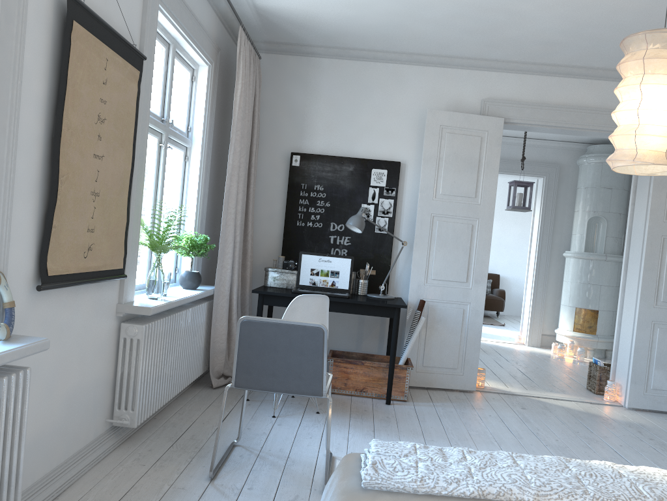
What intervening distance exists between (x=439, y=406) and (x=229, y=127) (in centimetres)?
287

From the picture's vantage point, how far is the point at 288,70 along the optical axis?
16.5 ft

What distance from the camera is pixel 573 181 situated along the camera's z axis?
310 inches

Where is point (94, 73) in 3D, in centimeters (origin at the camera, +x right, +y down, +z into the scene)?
(-100, -78, 242)

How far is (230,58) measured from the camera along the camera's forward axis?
4.75 meters

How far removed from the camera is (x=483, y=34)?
4309 millimetres

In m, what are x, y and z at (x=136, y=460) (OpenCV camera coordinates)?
(-0.98, 0.99, 2.87)

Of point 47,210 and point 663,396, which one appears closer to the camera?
point 47,210

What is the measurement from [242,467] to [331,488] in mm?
1414

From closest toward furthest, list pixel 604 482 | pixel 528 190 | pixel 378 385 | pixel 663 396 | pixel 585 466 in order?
1. pixel 604 482
2. pixel 585 466
3. pixel 378 385
4. pixel 663 396
5. pixel 528 190

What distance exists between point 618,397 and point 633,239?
1.40 m

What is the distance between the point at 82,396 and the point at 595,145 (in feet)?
22.8

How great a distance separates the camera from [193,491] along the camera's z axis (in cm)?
260

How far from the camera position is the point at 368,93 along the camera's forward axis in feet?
16.4

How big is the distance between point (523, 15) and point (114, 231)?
301 cm

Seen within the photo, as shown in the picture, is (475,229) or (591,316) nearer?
(475,229)

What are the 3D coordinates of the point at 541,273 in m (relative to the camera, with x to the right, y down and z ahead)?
(2.85, 0.17, 7.90)

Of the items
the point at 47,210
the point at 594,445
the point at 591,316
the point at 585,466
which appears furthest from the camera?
the point at 591,316

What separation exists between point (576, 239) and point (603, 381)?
268cm

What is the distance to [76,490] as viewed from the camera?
2.50m

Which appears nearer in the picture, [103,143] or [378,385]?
[103,143]

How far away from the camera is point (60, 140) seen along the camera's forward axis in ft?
7.28

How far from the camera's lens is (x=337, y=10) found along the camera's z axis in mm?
4121
